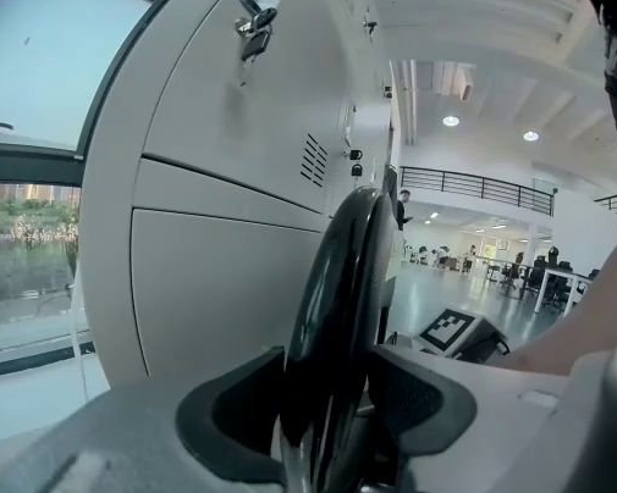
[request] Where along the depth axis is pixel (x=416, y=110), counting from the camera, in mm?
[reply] roughly 4567 mm
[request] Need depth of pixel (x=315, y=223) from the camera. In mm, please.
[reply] roughly 290 mm
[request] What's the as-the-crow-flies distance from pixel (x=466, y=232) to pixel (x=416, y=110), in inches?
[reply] roughly 179 in
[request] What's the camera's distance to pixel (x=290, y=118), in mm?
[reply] roughly 190 mm
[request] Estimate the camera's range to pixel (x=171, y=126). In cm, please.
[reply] roughly 9 cm
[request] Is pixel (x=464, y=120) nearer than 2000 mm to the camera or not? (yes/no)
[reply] no
